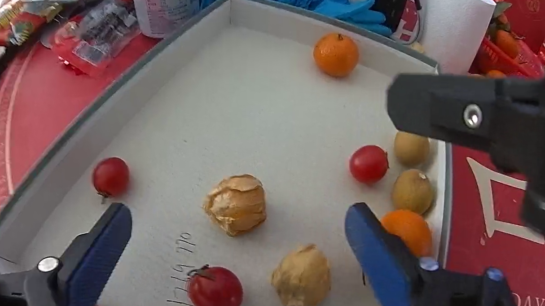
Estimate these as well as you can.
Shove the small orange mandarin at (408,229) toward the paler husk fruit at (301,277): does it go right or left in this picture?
Left

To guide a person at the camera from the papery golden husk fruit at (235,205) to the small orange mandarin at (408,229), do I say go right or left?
Right

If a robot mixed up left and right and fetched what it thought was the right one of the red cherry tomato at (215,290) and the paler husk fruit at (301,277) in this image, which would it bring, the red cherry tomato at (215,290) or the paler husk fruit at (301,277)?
The red cherry tomato

